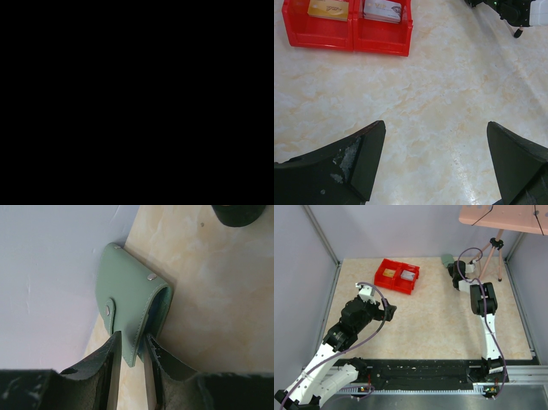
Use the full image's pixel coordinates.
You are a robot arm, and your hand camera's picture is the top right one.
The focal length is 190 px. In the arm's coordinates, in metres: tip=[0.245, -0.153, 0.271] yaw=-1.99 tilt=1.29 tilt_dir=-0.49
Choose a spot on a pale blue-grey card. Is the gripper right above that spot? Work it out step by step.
Pale blue-grey card: pixel (382, 9)
Where the gripper would land: (403, 160)
Offset right in the picture ≈ -0.081 m
Offset up in the picture ≈ 0.358 m
Picture right, in the arm's axes = (cos(yaw), sin(yaw)) = (cos(-1.99), sin(-1.99)) = (-0.407, -0.913)
Picture up, in the arm's axes = (-sin(yaw), cos(yaw)) = (0.913, -0.407)
Move = offset right * picture right + offset up * picture up = -0.081 * (-0.407, -0.913) + 0.358 * (0.913, -0.407) = (0.360, -0.072) m
Goal = tip + move = (0.245, -0.153) + (0.360, -0.072) = (0.605, -0.225) m
Distance to move = sqrt(0.360^2 + (-0.072)^2) = 0.367 m
Lined up (within 0.02 m)? 0.367 >= 0.02, so no
